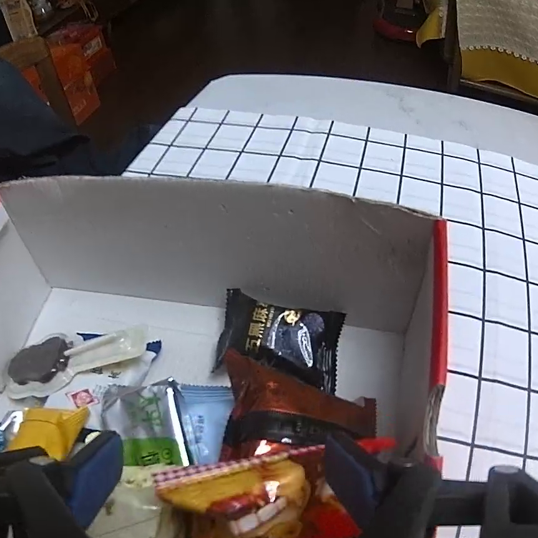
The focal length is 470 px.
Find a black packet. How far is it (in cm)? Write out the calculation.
Location: (296, 342)
Opposite edges: (222, 328), (336, 352)
Span in pixels = sqrt((336 - 222)^2 + (352 - 328)^2) = 116 px
True span: about 7.2 cm
Distance = focal length * true span / span in pixels = 470 * 7.2 / 116 = 29.2 cm
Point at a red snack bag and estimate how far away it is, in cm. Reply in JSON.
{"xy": [278, 412], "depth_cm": 21.2}
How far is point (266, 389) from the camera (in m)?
0.222
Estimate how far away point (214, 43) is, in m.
2.200
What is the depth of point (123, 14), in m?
2.766
